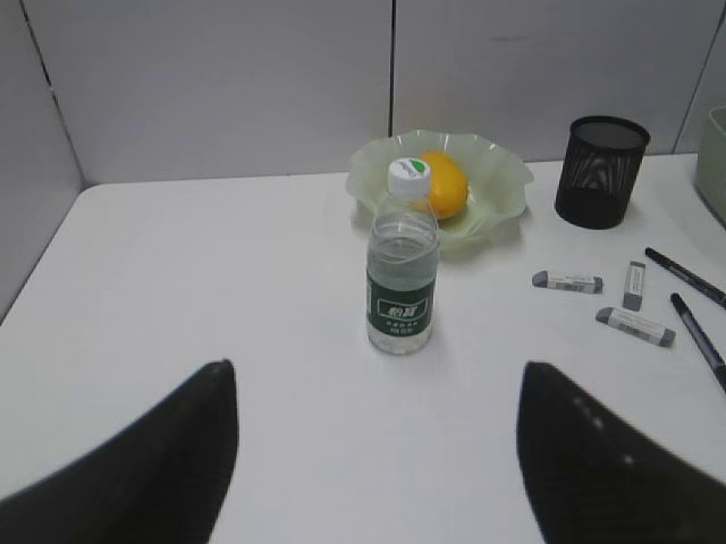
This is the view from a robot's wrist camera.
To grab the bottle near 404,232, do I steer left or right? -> right
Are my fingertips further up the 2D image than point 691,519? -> yes
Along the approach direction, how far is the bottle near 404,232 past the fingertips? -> 30.7 centimetres
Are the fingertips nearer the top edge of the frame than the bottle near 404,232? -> no
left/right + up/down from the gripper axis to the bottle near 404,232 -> 2.7 centimetres to the right / 6.4 centimetres down
